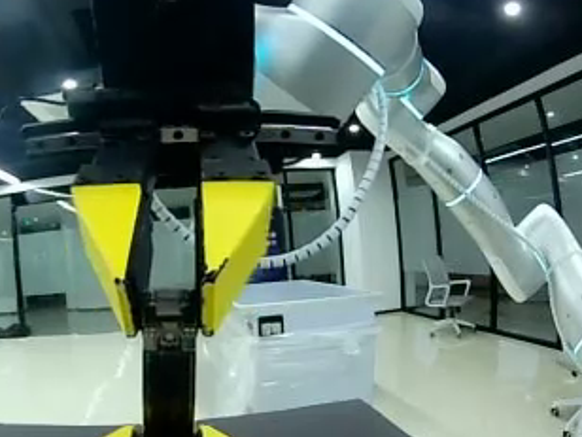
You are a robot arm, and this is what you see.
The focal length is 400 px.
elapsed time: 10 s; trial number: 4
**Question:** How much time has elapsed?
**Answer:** 10 seconds have elapsed.

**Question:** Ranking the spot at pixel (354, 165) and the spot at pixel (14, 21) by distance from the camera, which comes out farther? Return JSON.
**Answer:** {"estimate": "spot at pixel (354, 165)"}

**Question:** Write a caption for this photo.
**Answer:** A gripper with yellow fingers in front of a white robot arm in a glass-walled room.

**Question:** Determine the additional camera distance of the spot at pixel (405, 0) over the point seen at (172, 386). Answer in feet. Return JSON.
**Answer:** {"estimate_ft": 0.6}

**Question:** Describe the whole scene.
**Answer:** A black gripper with yellow fingers hangs in the foreground, with a pale robot arm with glowing blue rings on the right. Behind them is a large white box-like object on a glossy pale floor. The room has glass partitions, a dark ceiling with bright lights, and a white office chair.

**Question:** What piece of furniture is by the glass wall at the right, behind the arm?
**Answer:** A white office chair

